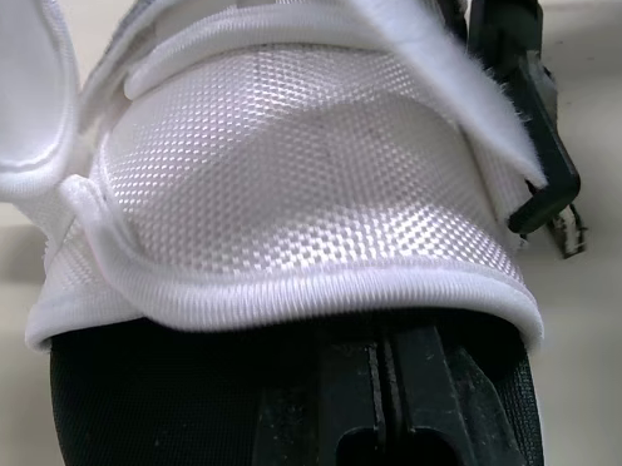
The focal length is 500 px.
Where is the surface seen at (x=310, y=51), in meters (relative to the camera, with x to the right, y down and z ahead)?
(0.000, -0.030, 0.083)

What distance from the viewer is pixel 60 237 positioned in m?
0.098

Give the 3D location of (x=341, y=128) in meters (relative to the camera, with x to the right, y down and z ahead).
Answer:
(0.005, -0.017, 0.080)

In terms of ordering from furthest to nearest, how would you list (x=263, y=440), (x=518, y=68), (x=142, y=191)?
(x=518, y=68) > (x=142, y=191) > (x=263, y=440)

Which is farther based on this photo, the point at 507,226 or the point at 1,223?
the point at 1,223

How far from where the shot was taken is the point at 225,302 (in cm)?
6.4

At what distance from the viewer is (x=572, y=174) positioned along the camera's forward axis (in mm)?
88

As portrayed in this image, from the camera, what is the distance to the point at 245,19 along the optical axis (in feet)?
0.289

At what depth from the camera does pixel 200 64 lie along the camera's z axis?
0.301 ft

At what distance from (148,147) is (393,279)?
0.161 ft

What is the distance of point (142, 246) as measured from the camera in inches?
2.89

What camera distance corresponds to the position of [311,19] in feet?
0.271

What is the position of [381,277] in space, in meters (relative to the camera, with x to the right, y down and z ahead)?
(0.009, 0.006, 0.065)

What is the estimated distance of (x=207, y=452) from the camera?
0.263ft

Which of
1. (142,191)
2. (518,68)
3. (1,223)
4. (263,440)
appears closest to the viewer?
(263,440)

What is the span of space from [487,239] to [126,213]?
0.190 ft

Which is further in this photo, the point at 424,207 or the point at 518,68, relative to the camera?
the point at 518,68

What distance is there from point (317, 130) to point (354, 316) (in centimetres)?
3.1

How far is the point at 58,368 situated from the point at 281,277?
0.059 meters

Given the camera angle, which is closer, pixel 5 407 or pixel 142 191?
pixel 142 191

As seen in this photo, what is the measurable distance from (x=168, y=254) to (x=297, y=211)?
0.020 meters

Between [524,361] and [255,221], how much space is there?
0.189 ft

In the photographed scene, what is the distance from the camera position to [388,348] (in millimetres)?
64
